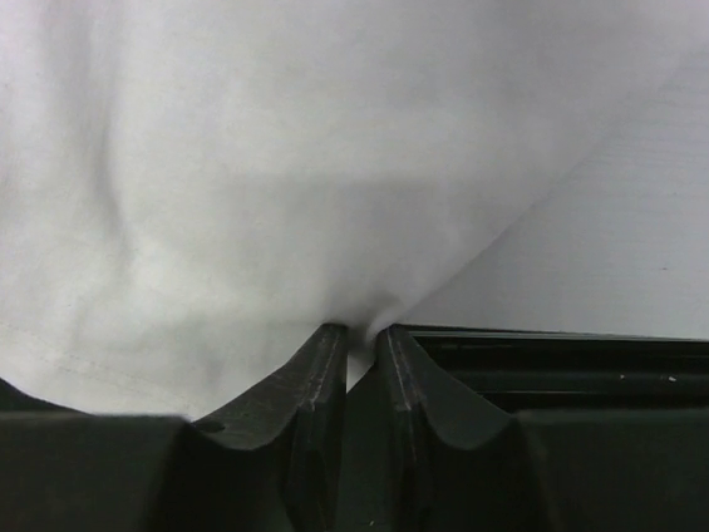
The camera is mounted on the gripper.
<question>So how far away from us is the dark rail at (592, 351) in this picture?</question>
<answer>approx. 151 millimeters</answer>
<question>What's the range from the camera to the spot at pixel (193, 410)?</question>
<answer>approx. 165 millimeters</answer>
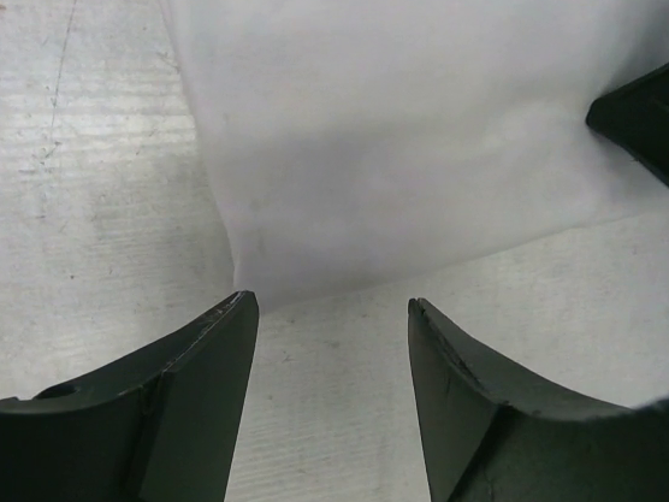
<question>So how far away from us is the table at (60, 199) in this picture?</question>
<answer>approx. 191 millimeters</answer>
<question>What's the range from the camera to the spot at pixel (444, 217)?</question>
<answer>approx. 234 millimeters</answer>
